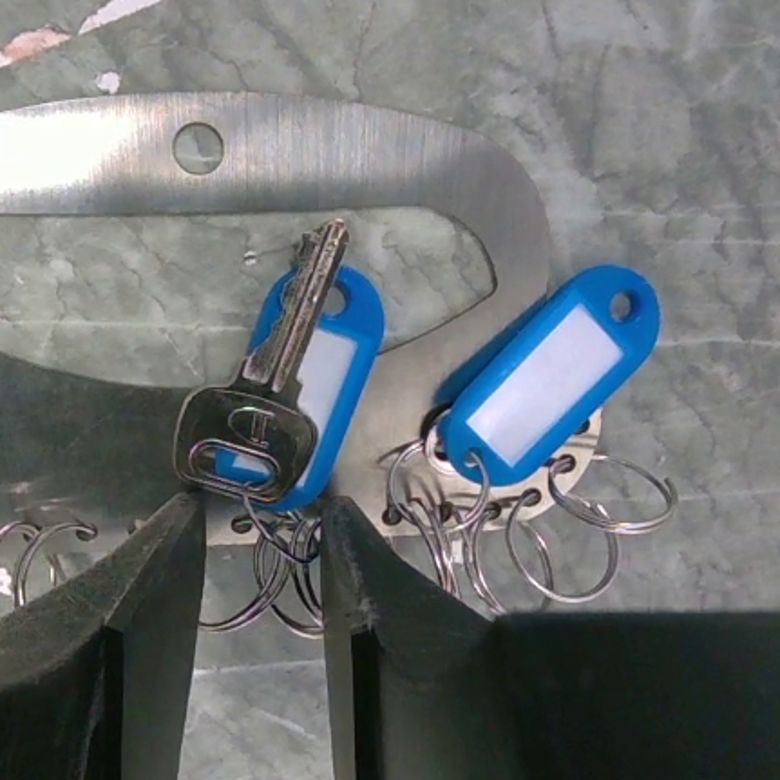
For someone standing across from the camera and looking straight back at it, is the blue tag located at 580,346 to the left or right of the key located at 243,418?
A) right
B) left
B
With the camera looking straight north, which compass direction, west or east, leads from the blue tag located at 580,346 toward the key located at 243,418?
A) east
B) west
B
